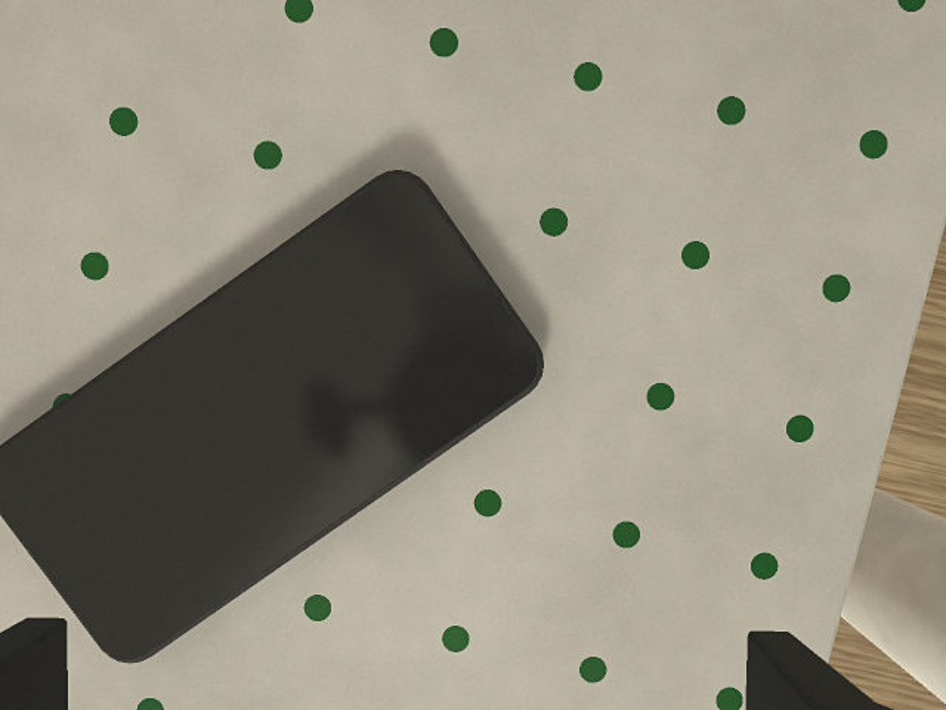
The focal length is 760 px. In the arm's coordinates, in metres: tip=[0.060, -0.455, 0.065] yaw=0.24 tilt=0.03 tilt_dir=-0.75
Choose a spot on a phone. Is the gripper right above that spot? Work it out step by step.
Phone: pixel (265, 417)
Spot straight below the gripper: (440, 492)
Error right in the picture ≈ -0.051 m
Error up in the picture ≈ 0.023 m
Picture right, in the arm's axes = (cos(yaw), sin(yaw)) = (cos(0.24), sin(0.24)) = (0.971, 0.238)
Picture up, in the arm's axes = (-sin(yaw), cos(yaw)) = (-0.238, 0.971)
Move = error right × picture right + error up × picture up = -0.051 × (0.971, 0.238) + 0.023 × (-0.238, 0.971) = (-0.055, 0.010) m
New position = tip + move = (0.060, -0.455) + (-0.055, 0.010) = (0.005, -0.445) m
Length of the move = √((-0.055)² + 0.010²) = 0.056 m
Lined up (within 0.02 m)? 0.056 ≥ 0.02, so no
